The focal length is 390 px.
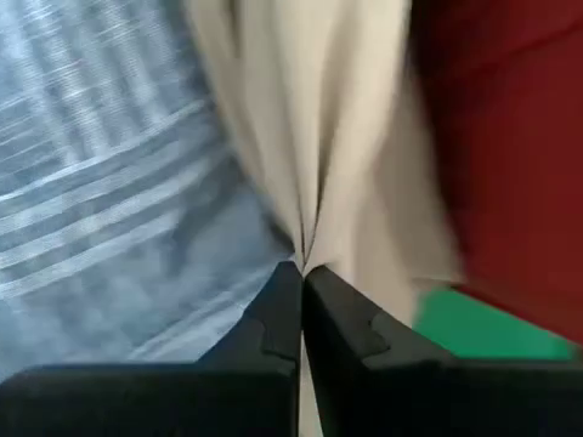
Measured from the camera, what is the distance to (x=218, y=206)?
0.235 metres

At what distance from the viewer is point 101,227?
206mm

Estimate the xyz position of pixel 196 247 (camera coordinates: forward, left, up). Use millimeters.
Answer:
(233, 58, -17)

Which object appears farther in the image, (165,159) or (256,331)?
(165,159)

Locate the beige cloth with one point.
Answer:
[301, 248]

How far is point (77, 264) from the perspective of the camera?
0.675 ft

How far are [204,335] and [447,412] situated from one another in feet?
0.721

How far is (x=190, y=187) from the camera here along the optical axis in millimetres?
221

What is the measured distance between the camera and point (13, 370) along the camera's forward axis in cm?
19.8

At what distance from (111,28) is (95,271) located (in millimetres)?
132

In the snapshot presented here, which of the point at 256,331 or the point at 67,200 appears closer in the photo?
the point at 256,331

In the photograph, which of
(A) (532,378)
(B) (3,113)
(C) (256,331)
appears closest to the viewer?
(A) (532,378)

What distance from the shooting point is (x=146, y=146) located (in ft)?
0.686

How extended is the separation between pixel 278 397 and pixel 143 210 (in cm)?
19.8

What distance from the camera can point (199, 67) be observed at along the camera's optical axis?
215 mm

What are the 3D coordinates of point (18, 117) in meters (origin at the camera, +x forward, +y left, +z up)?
(0.186, 0.140, 0.052)

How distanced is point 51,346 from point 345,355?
0.695 feet

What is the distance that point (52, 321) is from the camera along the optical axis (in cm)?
20.8
